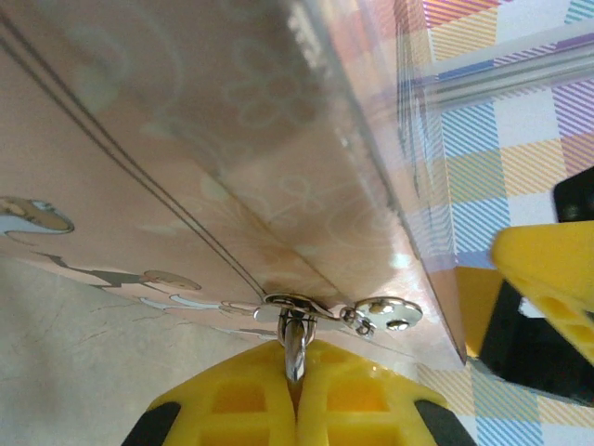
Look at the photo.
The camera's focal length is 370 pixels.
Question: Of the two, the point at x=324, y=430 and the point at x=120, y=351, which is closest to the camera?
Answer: point at x=324, y=430

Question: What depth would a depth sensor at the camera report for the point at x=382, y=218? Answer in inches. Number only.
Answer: 2.1

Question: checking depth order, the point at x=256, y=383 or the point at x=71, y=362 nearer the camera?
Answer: point at x=256, y=383

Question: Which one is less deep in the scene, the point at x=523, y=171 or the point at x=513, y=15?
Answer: point at x=513, y=15

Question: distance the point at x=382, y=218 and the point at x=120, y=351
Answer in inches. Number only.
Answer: 3.5

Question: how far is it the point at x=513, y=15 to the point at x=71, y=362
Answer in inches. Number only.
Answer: 25.6

